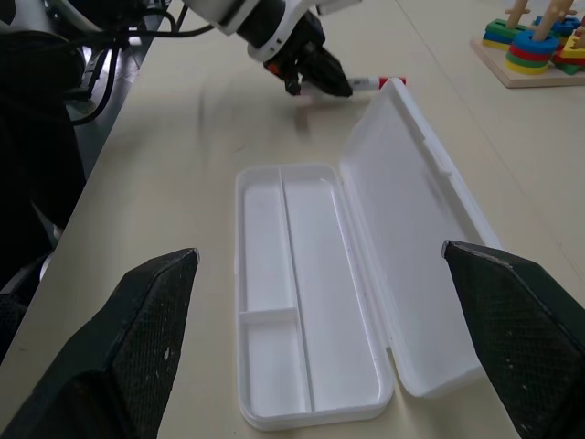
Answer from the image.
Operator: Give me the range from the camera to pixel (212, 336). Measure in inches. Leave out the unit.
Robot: 8.8
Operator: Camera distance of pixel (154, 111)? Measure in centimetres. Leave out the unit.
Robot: 38.2
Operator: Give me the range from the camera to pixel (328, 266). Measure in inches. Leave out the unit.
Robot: 10.0
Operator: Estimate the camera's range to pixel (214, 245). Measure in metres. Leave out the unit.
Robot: 0.268
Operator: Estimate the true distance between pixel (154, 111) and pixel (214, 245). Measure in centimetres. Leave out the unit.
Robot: 19.8
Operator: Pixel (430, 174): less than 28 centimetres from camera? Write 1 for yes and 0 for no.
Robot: 1
